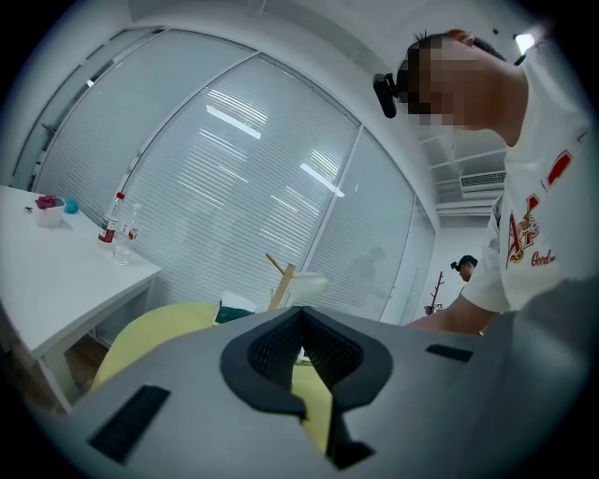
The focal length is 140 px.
nearest to cam (pixel (346, 152)|pixel (376, 117)): pixel (346, 152)
measured depth of pixel (257, 287): 28.8 inches
line length pixel (376, 117) to pixel (337, 131): 28.5 inches
pixel (337, 131) depth: 36.2 inches
pixel (202, 204) range from camera: 23.5 inches
